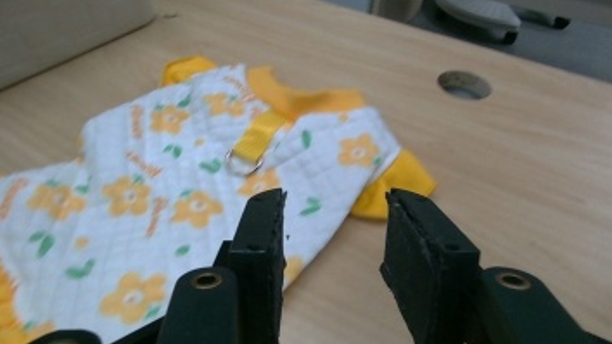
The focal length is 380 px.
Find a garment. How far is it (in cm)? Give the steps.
Position in the image: (106, 222)
Edge pixels: (2, 322), (355, 91)
Size in the image = sqrt((355 - 2)^2 + (322 - 91)^2) = 422 px
Physical size: about 25.5 cm
Distance from the camera = focal length * physical size / size in the image = 380 * 25.5 / 422 = 23.0 cm
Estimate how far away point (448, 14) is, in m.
1.71
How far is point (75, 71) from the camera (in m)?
0.35
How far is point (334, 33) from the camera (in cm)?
40.9
